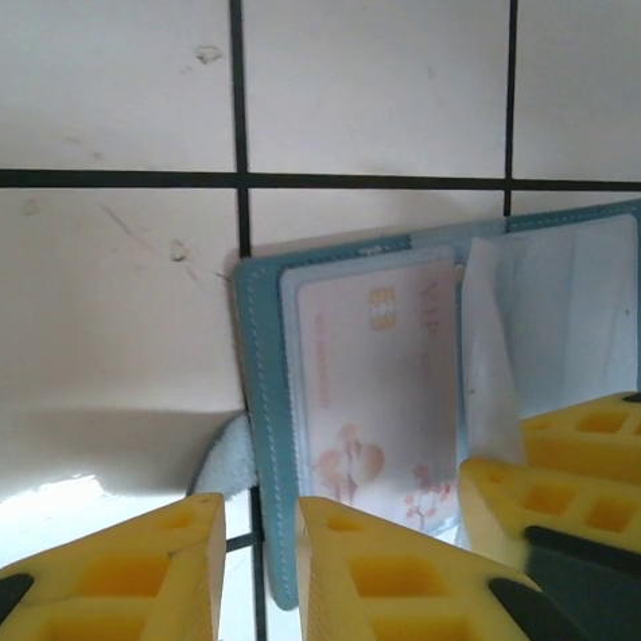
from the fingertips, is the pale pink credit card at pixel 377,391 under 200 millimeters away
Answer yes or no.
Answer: Yes
